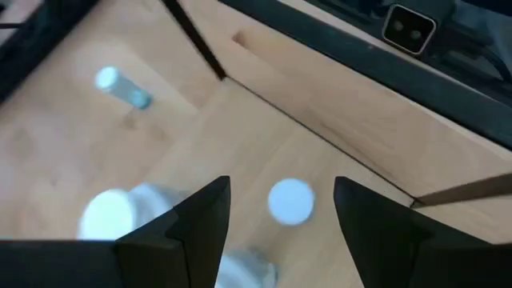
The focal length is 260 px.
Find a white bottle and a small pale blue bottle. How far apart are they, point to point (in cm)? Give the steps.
White bottle: at (120, 210), depth ≈ 15.1 cm
Small pale blue bottle: at (114, 84), depth ≈ 27.8 cm
Difference across the image ≈ 12.9 cm
Depth difference = 27.8 - 15.1 = 12.7 cm
Distance = sqrt(difference across the image^2 + depth difference^2) = sqrt(12.9^2 + 12.7^2) = 18.1 cm
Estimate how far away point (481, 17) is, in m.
0.24
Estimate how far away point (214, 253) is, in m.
0.08
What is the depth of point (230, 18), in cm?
33.7
